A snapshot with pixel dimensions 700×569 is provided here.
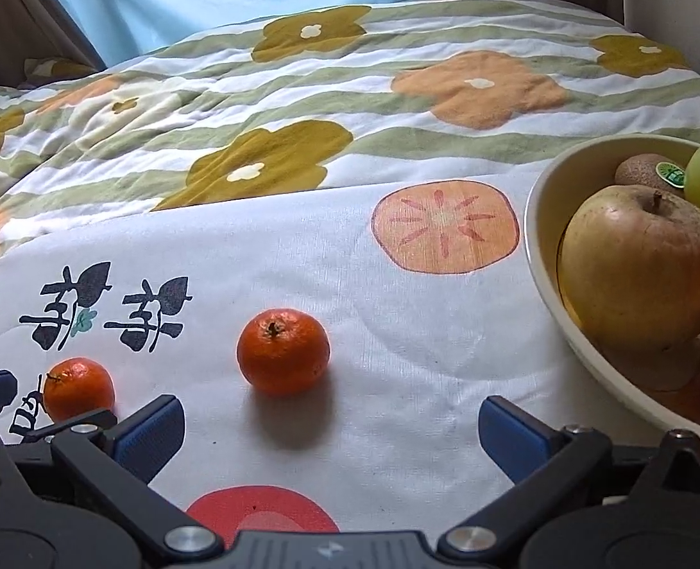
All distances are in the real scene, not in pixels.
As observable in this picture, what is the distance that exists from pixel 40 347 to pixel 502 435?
0.262 m

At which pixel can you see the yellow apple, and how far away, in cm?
(643, 268), 14.5 cm

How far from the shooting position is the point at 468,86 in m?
0.731

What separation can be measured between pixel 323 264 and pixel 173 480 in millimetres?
134

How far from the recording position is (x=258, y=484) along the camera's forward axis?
0.585 feet

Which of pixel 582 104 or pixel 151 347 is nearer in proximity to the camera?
pixel 151 347

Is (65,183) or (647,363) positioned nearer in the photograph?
(647,363)

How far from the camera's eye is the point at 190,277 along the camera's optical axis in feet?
0.870

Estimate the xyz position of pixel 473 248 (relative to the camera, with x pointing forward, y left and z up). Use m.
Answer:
(0.247, -0.065, 0.019)

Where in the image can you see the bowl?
(547, 252)

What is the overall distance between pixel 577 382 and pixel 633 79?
2.544 ft

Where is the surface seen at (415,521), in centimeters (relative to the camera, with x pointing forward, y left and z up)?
(16.0, -2.5, -8.7)

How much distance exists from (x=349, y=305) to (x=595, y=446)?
163mm

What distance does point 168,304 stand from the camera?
0.253 meters

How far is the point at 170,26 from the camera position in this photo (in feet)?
4.340

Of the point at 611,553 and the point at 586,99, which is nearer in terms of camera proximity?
the point at 611,553

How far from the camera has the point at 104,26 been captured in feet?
4.229

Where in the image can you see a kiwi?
(650, 171)

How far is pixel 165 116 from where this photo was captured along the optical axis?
0.856 meters

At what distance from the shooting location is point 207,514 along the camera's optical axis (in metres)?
0.172
